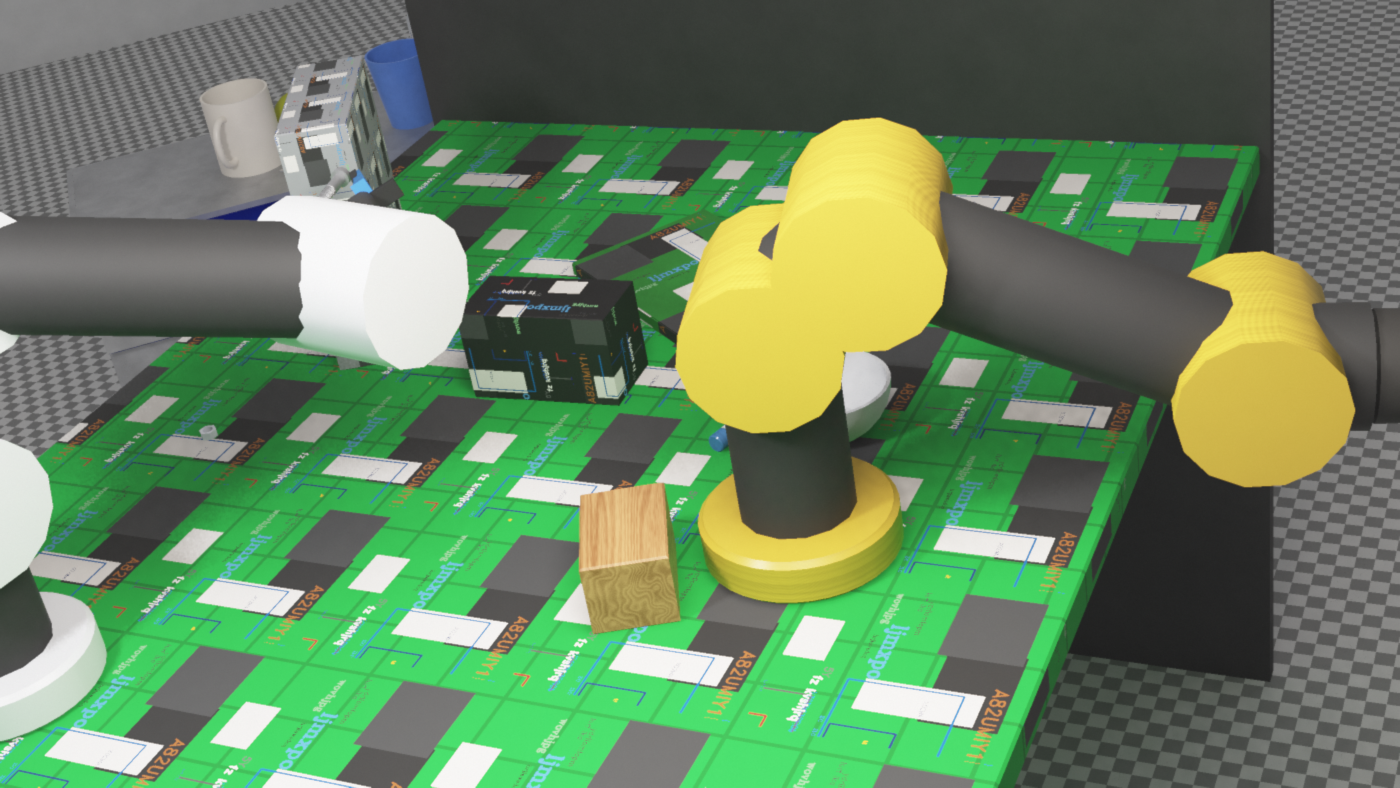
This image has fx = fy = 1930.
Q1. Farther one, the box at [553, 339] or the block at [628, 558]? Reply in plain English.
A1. Looking at the box at [553, 339] and the block at [628, 558], the one further back is the box.

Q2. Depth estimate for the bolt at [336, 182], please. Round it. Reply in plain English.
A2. In camera coordinates, the bolt at [336, 182] has a depth of 1.5 m.

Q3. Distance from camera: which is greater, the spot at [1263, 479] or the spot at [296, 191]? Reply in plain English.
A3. Comparing how far the spot at [1263, 479] and the spot at [296, 191] are from the camera, the farther is the spot at [296, 191].

